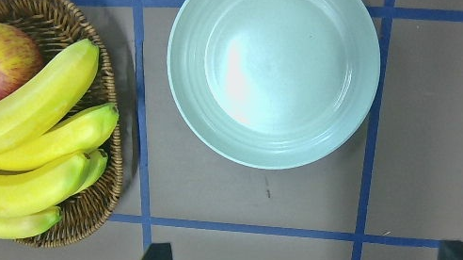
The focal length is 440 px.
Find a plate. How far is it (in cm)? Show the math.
Location: (275, 51)
Edge pixels: (167, 61), (379, 61)
Size in pixels = 379 − 167 = 212 px
True size ≈ 19.6 cm
Depth = focal length × true size / size in pixels = 440 × 19.6 / 212 = 40.7 cm
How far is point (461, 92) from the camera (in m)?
0.425
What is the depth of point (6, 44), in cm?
39.4
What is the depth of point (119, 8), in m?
0.427
